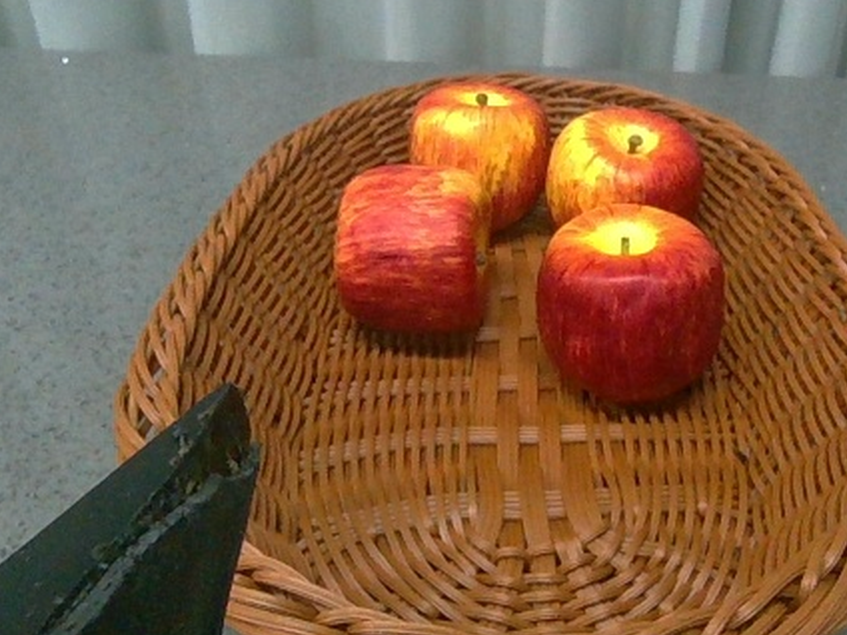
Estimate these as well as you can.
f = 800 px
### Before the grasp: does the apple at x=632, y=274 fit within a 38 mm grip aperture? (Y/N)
N

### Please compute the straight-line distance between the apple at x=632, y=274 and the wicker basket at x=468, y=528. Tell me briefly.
~96 mm

